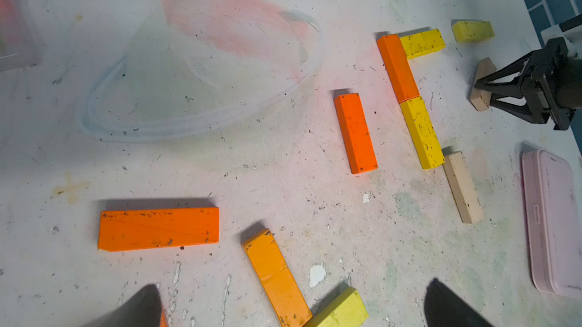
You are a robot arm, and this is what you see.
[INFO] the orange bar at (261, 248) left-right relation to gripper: left
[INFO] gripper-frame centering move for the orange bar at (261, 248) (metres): left: 0.03 / down: 0.11
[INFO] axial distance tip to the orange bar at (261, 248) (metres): 0.11
